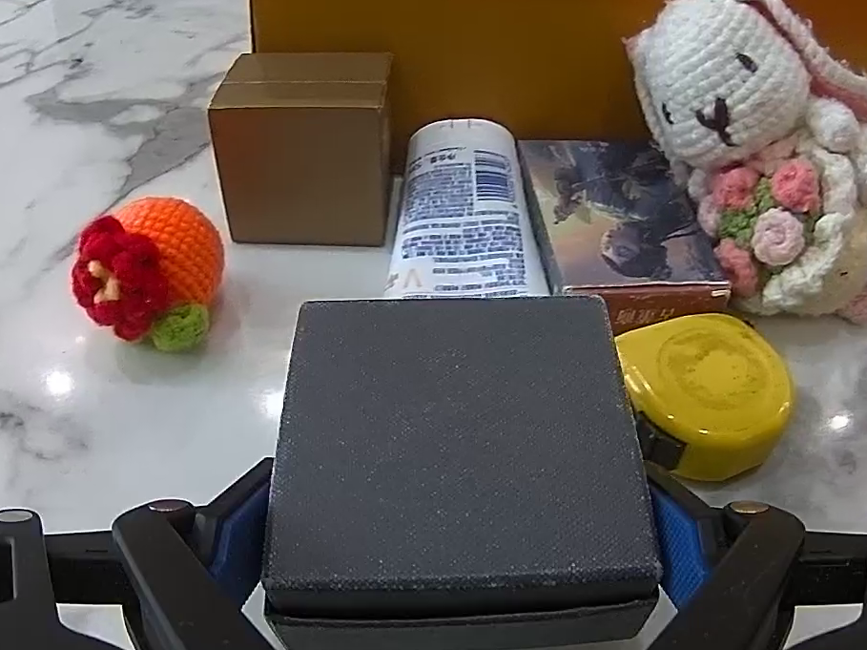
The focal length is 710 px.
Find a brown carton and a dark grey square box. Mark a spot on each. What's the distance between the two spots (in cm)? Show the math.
Brown carton: at (302, 163), depth ≈ 22.9 cm
Dark grey square box: at (460, 440), depth ≈ 12.7 cm
Gap in the image plane ≈ 8.8 cm
Depth gap = 22.9 - 12.7 = 10.2 cm
Distance = √(gap in the image plane² + depth gap²) = √(8.8² + 10.2²) = 13.5 cm
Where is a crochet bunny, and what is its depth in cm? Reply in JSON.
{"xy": [765, 144], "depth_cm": 20.7}
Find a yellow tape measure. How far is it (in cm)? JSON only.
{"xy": [708, 392], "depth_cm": 18.6}
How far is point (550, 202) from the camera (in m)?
0.240
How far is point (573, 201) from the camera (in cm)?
24.2
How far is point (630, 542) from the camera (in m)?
0.111
